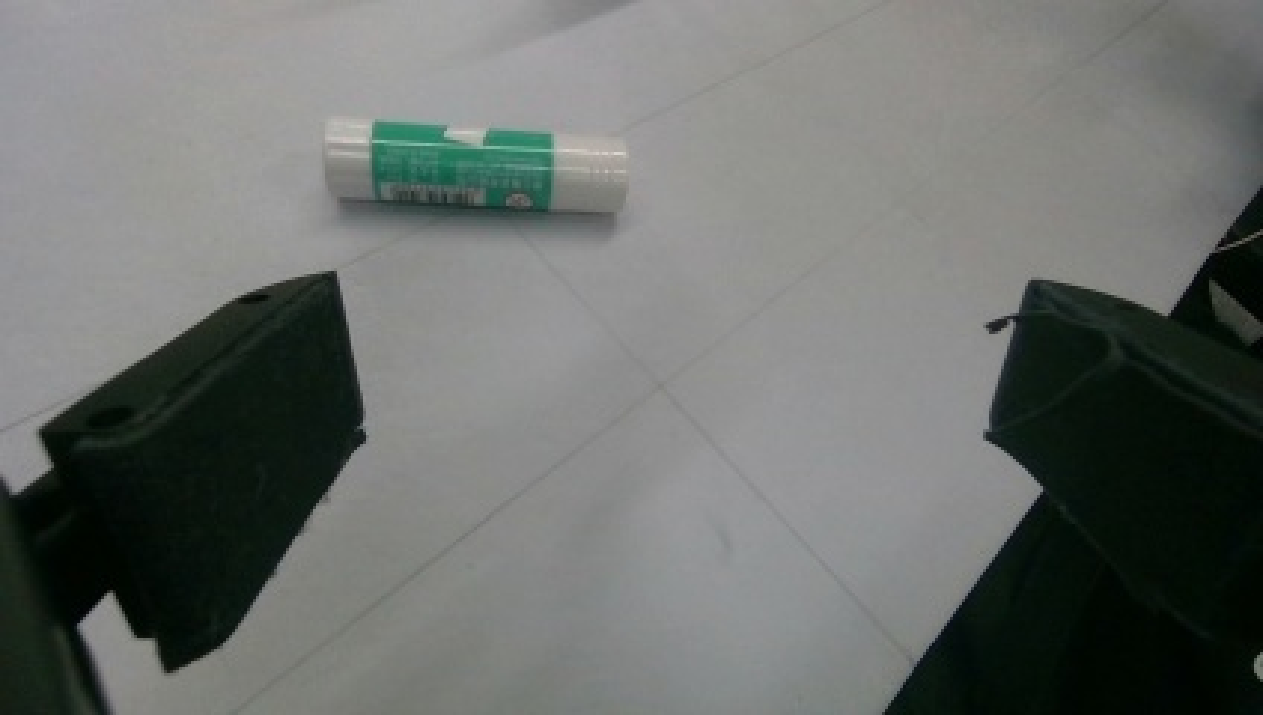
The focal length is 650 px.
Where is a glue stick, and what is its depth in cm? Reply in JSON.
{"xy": [472, 165], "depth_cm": 20.4}
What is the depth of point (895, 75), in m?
0.310
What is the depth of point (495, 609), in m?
0.161
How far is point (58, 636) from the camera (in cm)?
4.3
